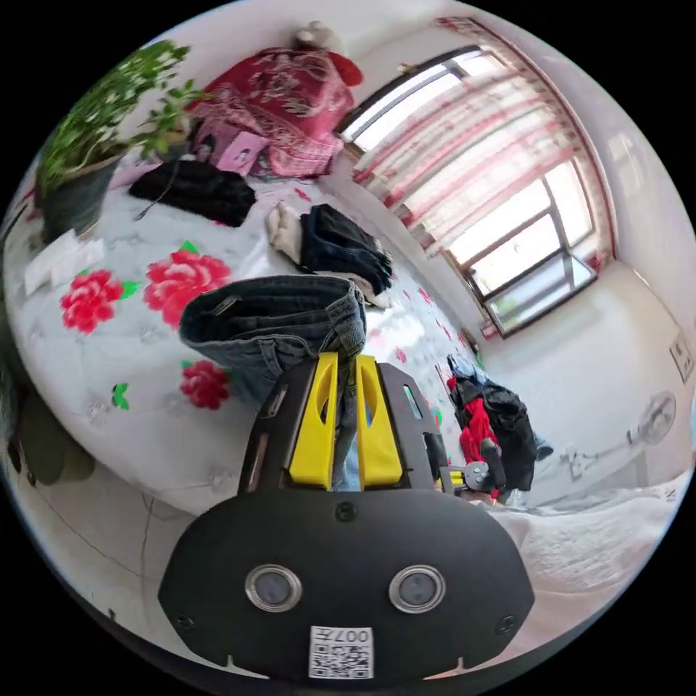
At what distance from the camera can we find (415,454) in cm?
6.8

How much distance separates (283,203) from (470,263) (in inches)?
93.29

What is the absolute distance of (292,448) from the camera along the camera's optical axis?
69 mm

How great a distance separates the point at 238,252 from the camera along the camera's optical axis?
1.552 ft

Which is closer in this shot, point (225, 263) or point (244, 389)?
point (244, 389)

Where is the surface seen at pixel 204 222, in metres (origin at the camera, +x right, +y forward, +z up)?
(-0.416, 0.420, 0.377)

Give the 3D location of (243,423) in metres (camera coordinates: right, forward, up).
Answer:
(-0.182, 0.311, -0.118)

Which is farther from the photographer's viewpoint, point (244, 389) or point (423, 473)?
point (244, 389)

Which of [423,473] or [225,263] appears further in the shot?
[225,263]

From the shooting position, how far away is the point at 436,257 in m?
1.956

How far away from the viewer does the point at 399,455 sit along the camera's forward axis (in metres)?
0.068

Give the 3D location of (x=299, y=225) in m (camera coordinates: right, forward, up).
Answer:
(-0.192, 0.664, 0.487)

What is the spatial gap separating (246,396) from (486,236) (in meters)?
2.821

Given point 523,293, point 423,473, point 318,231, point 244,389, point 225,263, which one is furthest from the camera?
point 523,293

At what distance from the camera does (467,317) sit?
2502mm

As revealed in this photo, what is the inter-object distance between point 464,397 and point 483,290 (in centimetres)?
216.4

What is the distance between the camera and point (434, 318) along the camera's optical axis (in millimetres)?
1722

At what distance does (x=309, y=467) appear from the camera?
0.207 ft

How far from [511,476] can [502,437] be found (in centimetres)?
24.9

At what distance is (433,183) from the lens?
1308 mm

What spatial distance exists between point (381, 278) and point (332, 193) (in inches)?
57.63

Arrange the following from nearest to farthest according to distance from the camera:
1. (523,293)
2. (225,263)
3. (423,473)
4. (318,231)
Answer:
1. (423,473)
2. (225,263)
3. (318,231)
4. (523,293)

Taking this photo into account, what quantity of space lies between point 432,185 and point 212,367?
6.696 ft
